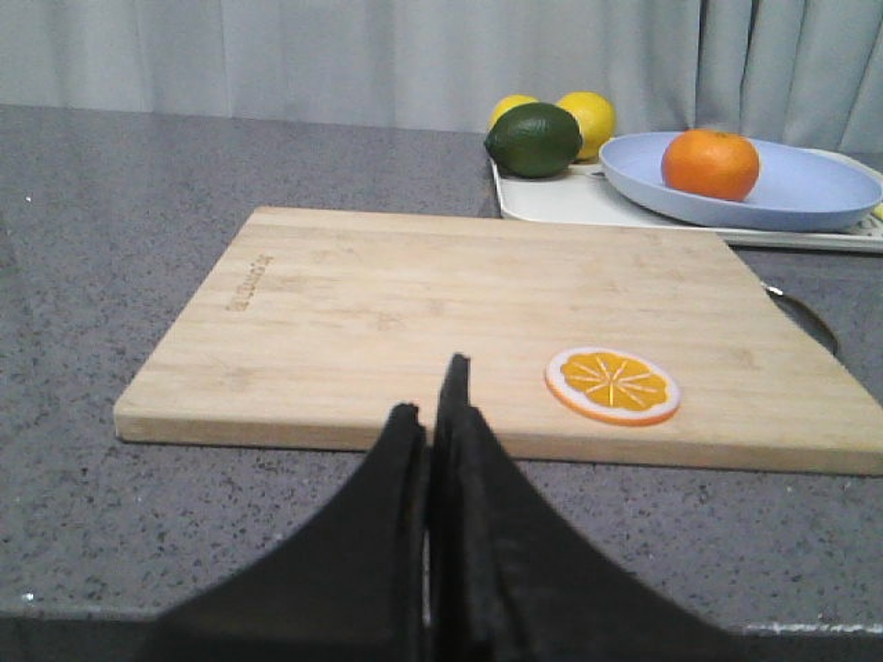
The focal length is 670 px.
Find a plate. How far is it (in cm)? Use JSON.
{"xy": [807, 192], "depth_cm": 60.9}
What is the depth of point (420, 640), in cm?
7.3
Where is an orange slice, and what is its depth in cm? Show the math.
Pixel: (609, 385)
Opposite edges: (546, 369), (678, 402)
Size in pixels = sqrt((678 - 546)**2 + (402 - 369)**2) = 136 px
Physical size ~ 5.8 cm
Depth = focal length * physical size / size in pixels = 670 * 5.8 / 136 = 28.6 cm
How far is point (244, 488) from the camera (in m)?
0.262
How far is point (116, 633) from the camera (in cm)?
21.2
